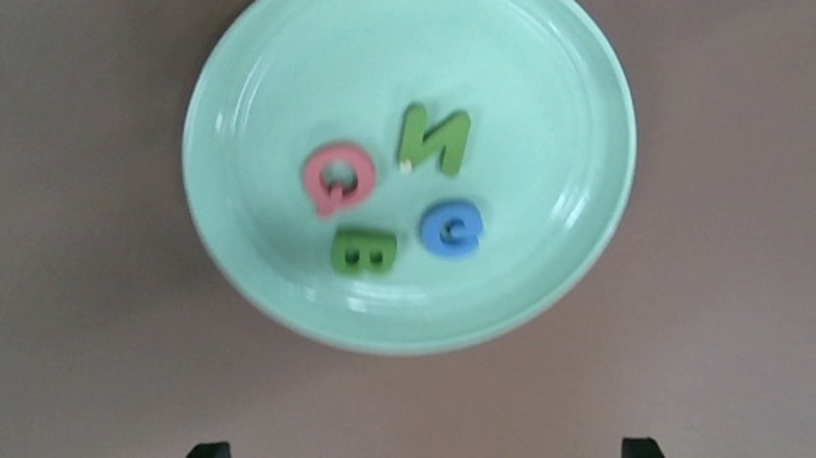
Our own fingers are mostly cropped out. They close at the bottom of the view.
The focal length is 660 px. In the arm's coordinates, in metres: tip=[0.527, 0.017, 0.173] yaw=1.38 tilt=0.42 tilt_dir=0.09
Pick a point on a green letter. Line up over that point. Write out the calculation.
Green letter: at (419, 143)
Spot straight below the gripper: (397, 161)
Gap right in the image: about 0.011 m
Gap up in the image: about 0.008 m
Image right, in the arm's axes = (cos(yaw), sin(yaw)) = (cos(1.38), sin(1.38)) = (0.190, 0.982)
Image up, in the arm's axes = (-sin(yaw), cos(yaw)) = (-0.982, 0.190)
Move = gap right * image right + gap up * image up = 0.011 * (0.190, 0.982) + 0.008 * (-0.982, 0.190) = (-0.006, 0.012) m
Goal = tip + move = (0.527, 0.017) + (-0.006, 0.012) = (0.521, 0.029) m
Length of the move = sqrt((-0.006)^2 + 0.012^2) = 0.013 m
Lined up to begin with (within 0.02 m)? 0.013 < 0.02, so yes
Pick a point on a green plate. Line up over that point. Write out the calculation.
Green plate: at (445, 29)
Spot straight below the gripper: (397, 161)
Gap right in the image: about 0.024 m
Gap up in the image: about 0.060 m
Image right, in the arm's axes = (cos(yaw), sin(yaw)) = (cos(1.38), sin(1.38)) = (0.190, 0.982)
Image up, in the arm's axes = (-sin(yaw), cos(yaw)) = (-0.982, 0.190)
Move = gap right * image right + gap up * image up = 0.024 * (0.190, 0.982) + 0.060 * (-0.982, 0.190) = (-0.054, 0.035) m
Goal = tip + move = (0.527, 0.017) + (-0.054, 0.035) = (0.473, 0.052) m
Length of the move = sqrt((-0.054)^2 + 0.035^2) = 0.064 m
Lined up to begin with (within 0.02 m)? 0.064 >= 0.02, so no
